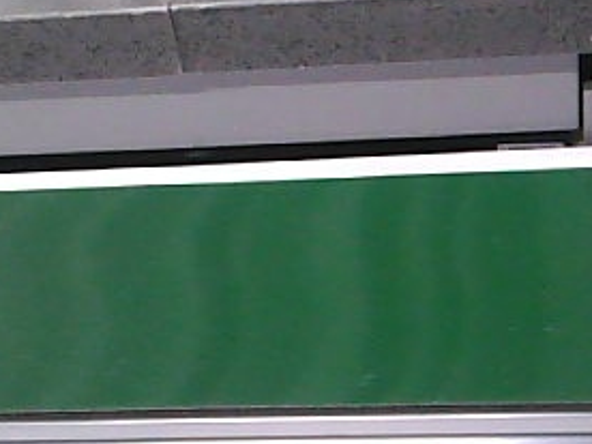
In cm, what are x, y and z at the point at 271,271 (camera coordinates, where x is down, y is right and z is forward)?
(1.7, -0.8, 36.9)

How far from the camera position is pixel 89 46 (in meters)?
0.605

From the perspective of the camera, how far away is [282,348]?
1.073ft

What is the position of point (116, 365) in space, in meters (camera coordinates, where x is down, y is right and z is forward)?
(0.044, -0.054, 0.332)

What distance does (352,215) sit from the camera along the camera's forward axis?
39.7cm

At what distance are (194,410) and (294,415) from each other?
0.096 ft

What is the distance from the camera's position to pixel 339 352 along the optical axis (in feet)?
1.050

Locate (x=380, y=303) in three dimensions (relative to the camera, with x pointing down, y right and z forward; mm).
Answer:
(26, 27, 341)

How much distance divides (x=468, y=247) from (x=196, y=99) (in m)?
0.294

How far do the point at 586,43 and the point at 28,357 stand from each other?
342 mm

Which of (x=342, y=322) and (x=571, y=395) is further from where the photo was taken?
(x=342, y=322)

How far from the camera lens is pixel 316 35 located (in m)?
0.576

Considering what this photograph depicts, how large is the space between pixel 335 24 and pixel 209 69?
0.077 metres

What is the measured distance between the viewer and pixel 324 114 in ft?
2.017

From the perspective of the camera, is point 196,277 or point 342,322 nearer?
point 342,322

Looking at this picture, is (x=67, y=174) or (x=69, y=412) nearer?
(x=69, y=412)

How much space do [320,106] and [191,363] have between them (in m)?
0.309

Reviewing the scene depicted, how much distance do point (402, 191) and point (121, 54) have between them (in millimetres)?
252

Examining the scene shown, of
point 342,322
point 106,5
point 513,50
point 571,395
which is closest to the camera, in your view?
point 571,395

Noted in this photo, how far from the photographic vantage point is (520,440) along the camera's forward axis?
28.8 cm

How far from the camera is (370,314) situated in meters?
0.337

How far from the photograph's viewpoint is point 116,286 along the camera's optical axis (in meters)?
0.375

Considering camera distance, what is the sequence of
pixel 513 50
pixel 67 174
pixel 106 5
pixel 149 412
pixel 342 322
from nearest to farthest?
pixel 149 412 < pixel 342 322 < pixel 513 50 < pixel 106 5 < pixel 67 174
